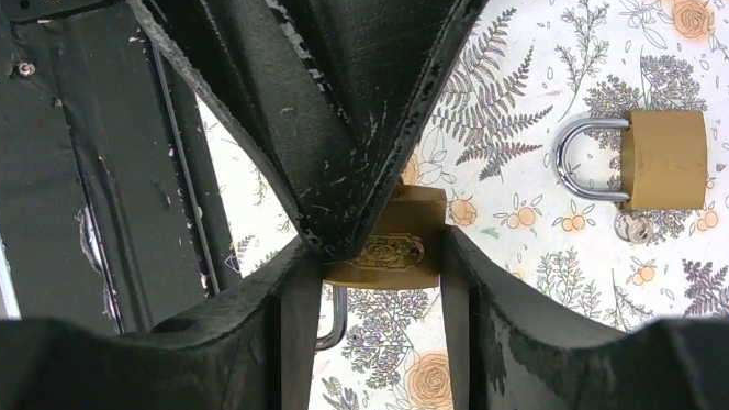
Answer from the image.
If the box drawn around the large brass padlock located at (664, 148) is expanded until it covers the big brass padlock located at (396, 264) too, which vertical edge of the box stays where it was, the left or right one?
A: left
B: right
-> B: right
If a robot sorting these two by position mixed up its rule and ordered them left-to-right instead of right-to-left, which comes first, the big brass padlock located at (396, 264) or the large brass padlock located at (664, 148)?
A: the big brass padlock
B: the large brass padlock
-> A: the big brass padlock
